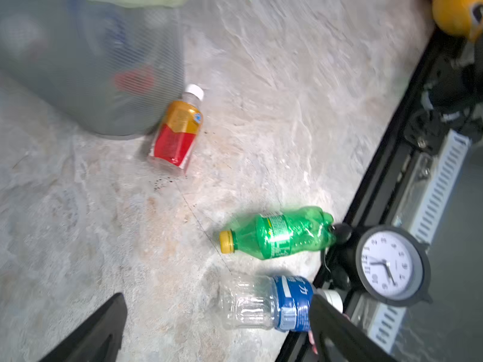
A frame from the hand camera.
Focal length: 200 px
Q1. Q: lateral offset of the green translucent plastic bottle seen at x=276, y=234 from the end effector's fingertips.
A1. Right 8 centimetres.

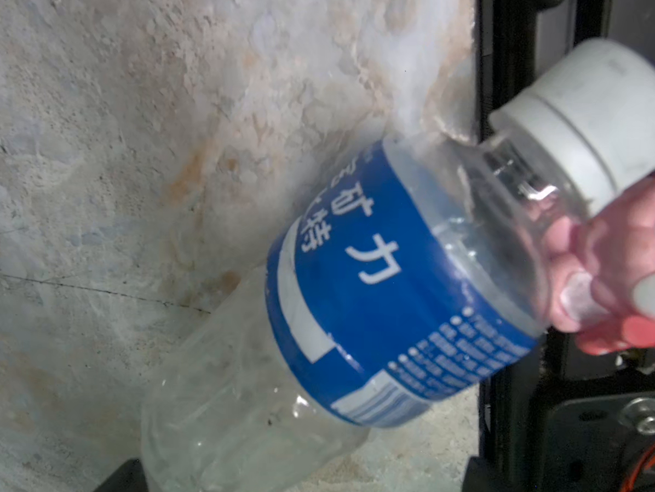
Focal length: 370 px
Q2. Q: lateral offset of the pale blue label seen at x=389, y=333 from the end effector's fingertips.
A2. Right 2 centimetres.

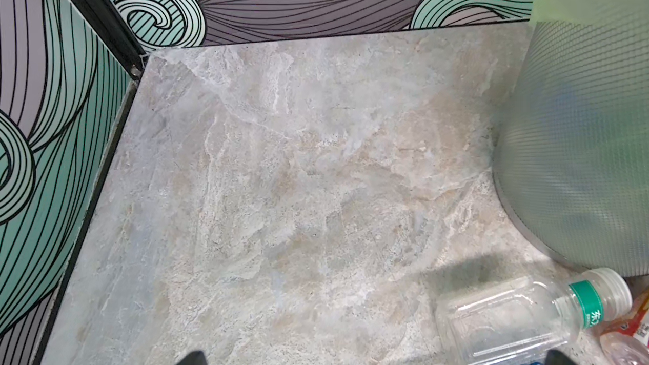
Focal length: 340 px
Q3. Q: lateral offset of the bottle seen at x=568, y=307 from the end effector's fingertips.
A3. Right 16 centimetres.

